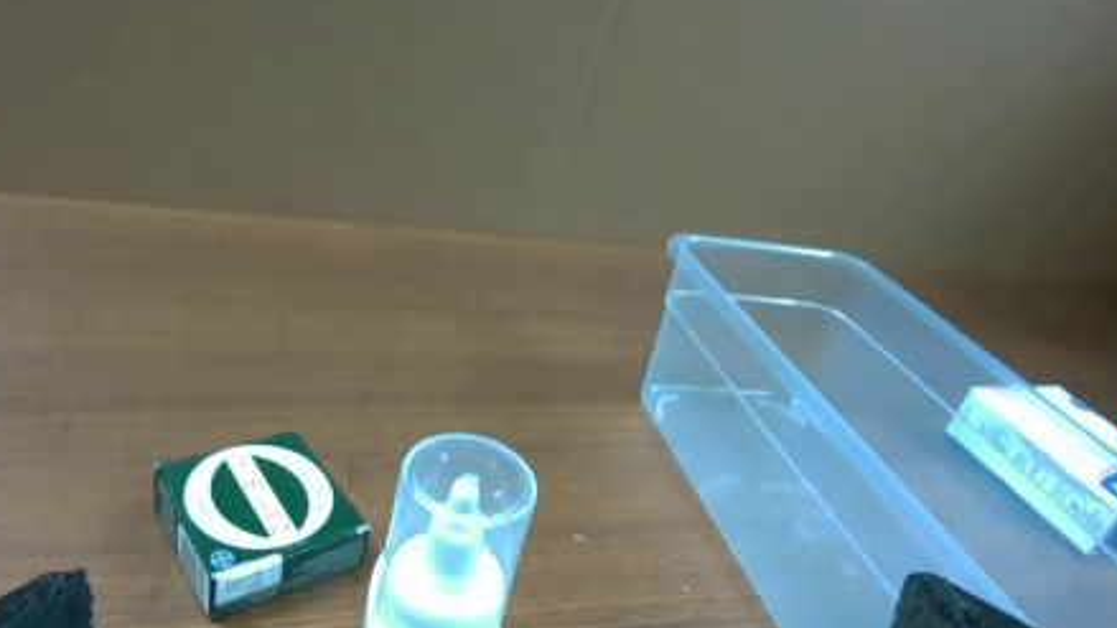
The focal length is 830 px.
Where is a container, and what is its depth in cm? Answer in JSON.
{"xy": [815, 507], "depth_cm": 33.3}
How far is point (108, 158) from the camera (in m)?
0.554
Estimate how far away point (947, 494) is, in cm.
41.2
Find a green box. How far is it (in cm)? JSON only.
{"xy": [268, 527], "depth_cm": 30.9}
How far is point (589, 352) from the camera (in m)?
0.525
